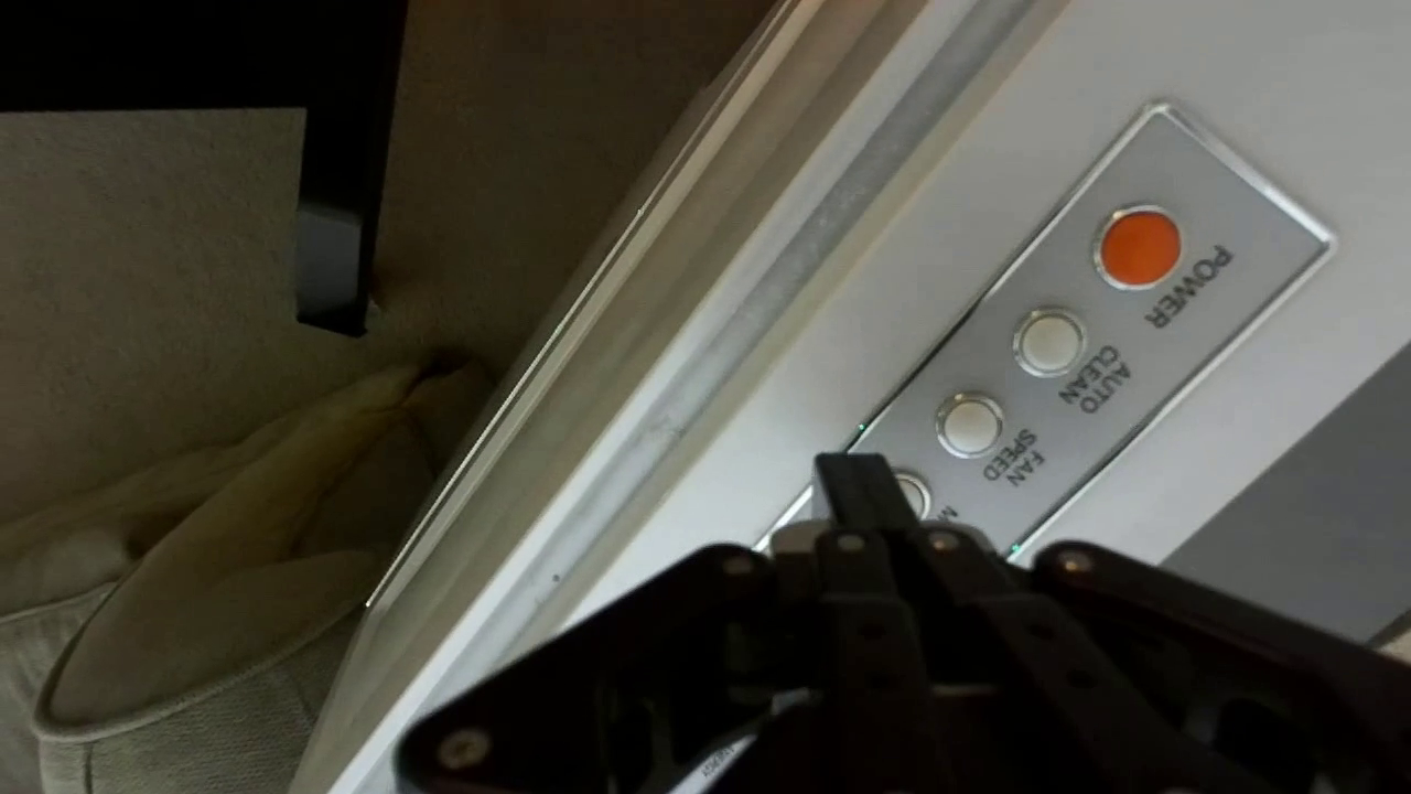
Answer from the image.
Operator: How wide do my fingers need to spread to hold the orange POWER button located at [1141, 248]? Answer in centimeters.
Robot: 1.7
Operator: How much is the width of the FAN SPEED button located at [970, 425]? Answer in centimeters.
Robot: 1.5
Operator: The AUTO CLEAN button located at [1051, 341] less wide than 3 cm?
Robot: yes
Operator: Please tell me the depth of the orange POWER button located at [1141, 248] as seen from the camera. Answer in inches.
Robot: 6.8
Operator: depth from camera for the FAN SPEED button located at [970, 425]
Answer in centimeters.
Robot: 18.9
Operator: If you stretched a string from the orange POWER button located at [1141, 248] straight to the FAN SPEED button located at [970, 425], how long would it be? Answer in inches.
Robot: 2.0
